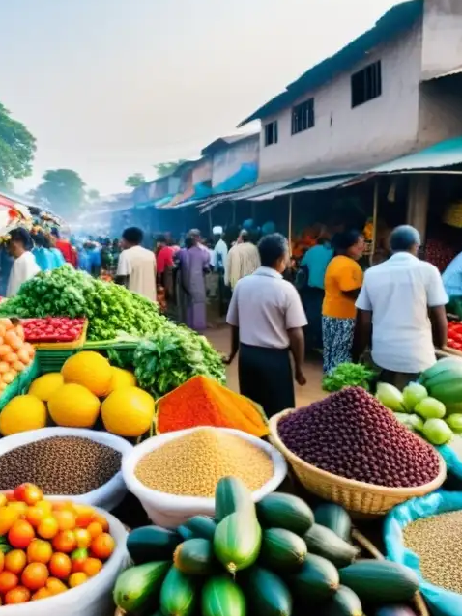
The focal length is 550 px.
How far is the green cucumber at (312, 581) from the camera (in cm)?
161.5
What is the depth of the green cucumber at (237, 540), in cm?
164.7
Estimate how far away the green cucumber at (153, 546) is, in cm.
185.0
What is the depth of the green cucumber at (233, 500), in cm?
184.8
